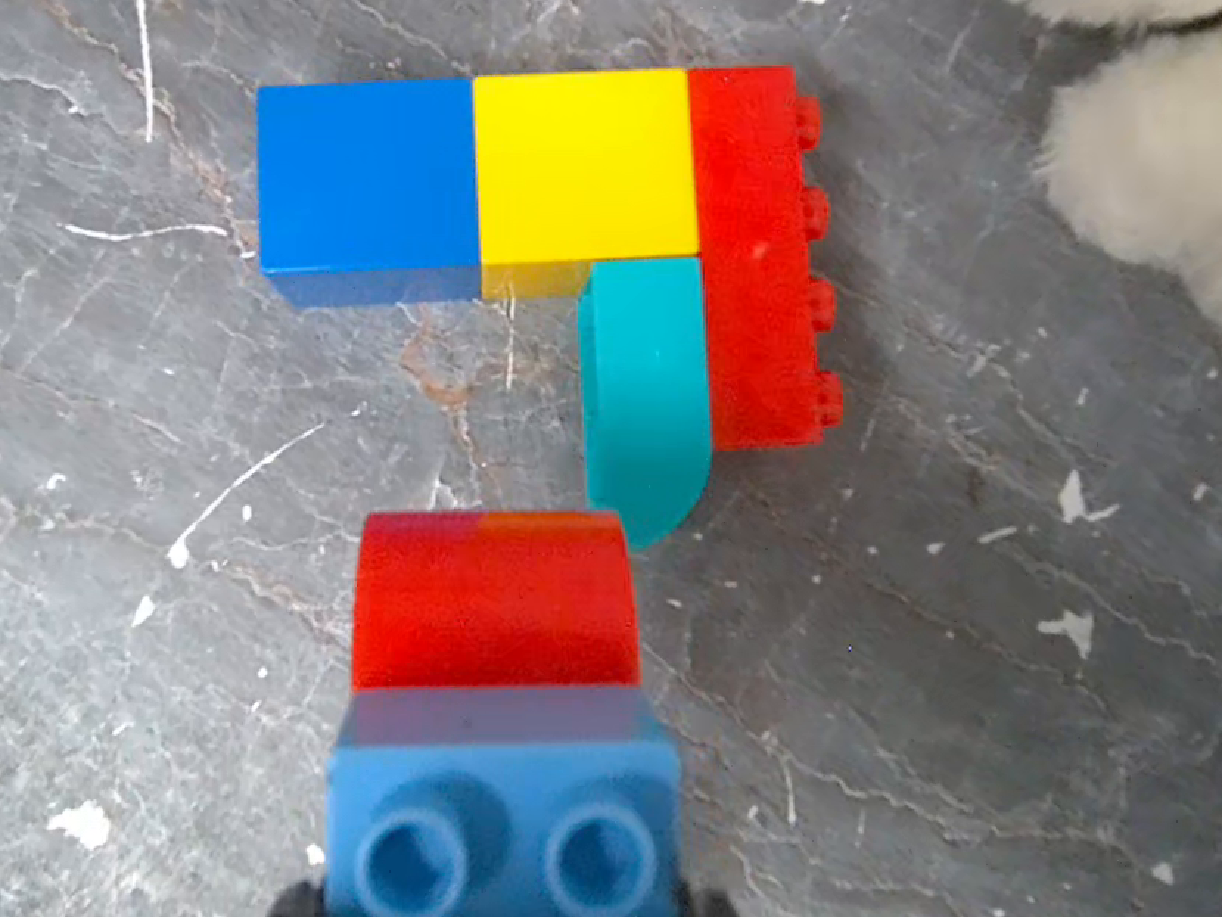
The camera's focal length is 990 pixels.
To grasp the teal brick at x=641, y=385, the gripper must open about 22mm.
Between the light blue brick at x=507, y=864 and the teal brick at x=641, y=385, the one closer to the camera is the light blue brick.
